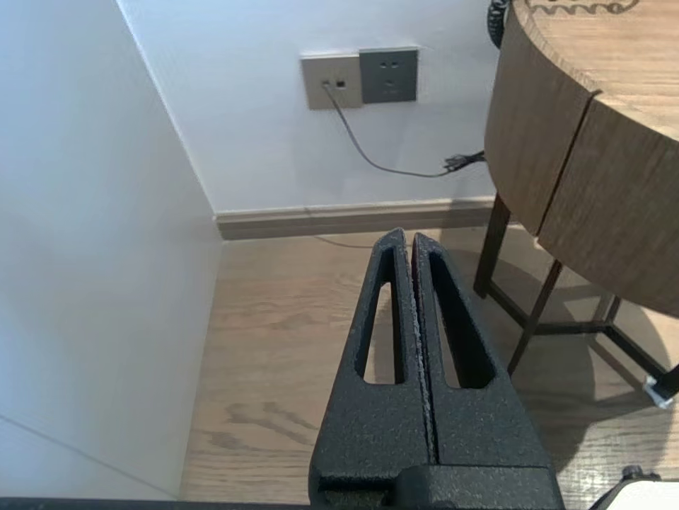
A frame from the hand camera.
1. I want to know how far pixel (82, 286) is from the camera. Measure in mm. Roughly is fine. Answer in JSON.
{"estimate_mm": 525}
2. I want to know how far pixel (337, 81) is from the camera. Measure in mm. Roughly is fine. Answer in JSON.
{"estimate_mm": 711}
3. I want to know how far pixel (271, 123) is from the camera. Measure in mm. Roughly is fine. Answer in JSON.
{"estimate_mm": 785}
4. I want to know how far pixel (23, 322) is from the camera. Measure in mm. Roughly is fine. Answer in JSON.
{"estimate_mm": 438}
5. I want to know how far pixel (553, 395) is from the camera. Measure in mm. Roughly is fine. Answer in JSON.
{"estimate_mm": 743}
